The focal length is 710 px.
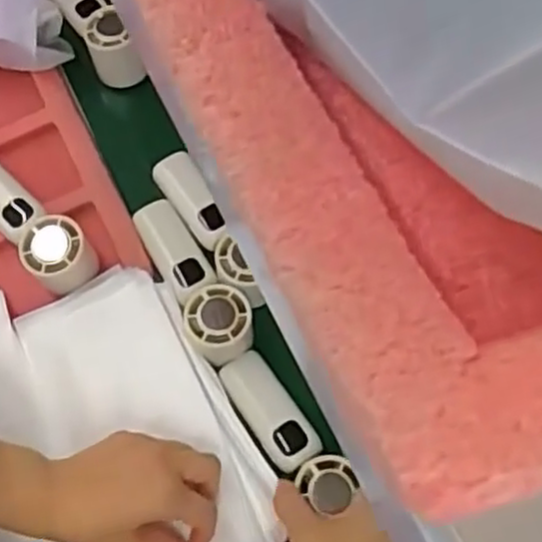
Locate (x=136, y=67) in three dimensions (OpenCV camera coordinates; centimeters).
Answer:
(-12.6, -19.0, 64.5)

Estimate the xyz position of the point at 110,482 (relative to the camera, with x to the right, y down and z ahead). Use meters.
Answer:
(-0.106, 0.138, 0.457)

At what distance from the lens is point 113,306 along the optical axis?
572mm

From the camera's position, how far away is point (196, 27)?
0.415 ft

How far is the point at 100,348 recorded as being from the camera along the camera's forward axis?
0.564 m

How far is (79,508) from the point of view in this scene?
443mm

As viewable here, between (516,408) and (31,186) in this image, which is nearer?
(516,408)

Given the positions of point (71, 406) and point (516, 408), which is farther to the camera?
point (71, 406)

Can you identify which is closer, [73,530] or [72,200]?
[73,530]

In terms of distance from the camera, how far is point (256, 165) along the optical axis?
11.8 cm

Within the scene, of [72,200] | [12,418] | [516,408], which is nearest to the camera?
[516,408]

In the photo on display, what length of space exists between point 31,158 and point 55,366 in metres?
0.201

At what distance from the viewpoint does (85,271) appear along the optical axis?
59.4 cm

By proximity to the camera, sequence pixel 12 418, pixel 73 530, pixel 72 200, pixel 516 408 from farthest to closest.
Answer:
pixel 72 200
pixel 12 418
pixel 73 530
pixel 516 408

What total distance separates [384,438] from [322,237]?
3.3 centimetres

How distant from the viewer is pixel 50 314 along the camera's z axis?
0.570 metres

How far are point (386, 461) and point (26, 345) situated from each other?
50.2cm

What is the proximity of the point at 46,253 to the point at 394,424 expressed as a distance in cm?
48.6

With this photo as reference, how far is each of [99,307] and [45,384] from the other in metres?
0.075

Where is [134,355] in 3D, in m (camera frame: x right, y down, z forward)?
(-0.110, 0.068, 0.561)

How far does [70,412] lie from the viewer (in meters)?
0.544

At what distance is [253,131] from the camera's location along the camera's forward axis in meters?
0.121

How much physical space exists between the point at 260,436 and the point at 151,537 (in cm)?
11.3
